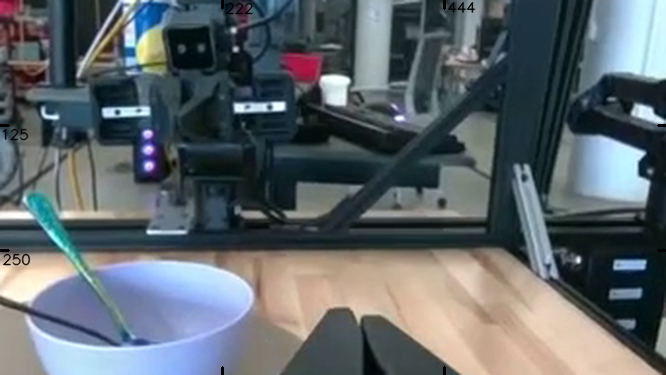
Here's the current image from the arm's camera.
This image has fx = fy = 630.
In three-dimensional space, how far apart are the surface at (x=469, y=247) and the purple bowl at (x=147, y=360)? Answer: 376 mm
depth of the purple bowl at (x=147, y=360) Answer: 310 mm
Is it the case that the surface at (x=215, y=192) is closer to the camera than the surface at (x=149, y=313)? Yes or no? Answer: no
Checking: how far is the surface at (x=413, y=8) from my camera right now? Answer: 3277 mm
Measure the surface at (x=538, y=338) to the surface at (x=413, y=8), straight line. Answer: 3033 mm
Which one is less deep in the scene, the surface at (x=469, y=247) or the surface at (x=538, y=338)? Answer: the surface at (x=538, y=338)
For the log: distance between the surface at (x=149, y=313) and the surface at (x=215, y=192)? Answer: 219 mm
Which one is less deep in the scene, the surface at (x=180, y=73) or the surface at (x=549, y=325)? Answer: the surface at (x=549, y=325)
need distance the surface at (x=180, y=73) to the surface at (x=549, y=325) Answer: 356 mm
